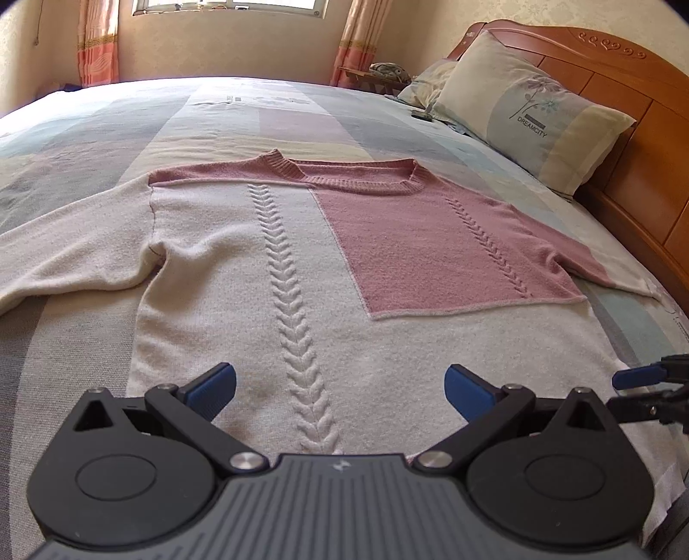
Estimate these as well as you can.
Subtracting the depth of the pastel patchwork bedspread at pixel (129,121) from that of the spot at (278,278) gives -22.6 cm.
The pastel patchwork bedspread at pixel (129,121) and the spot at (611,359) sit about 82.9 cm from each other.
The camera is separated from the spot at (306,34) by 178.9 cm.
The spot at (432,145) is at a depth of 65.2 cm.
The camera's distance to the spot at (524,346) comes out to 23.2 cm.
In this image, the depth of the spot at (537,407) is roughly 8.2 cm.
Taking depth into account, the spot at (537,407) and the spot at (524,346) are 17.6 cm apart.
